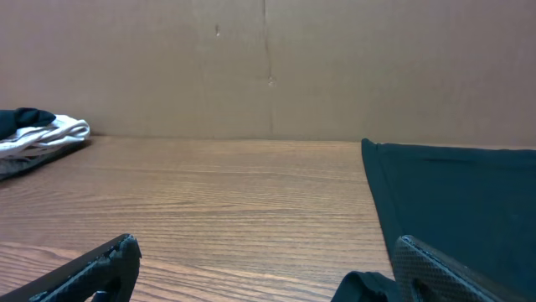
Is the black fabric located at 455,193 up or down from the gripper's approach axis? down
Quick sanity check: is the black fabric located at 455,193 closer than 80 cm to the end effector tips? yes
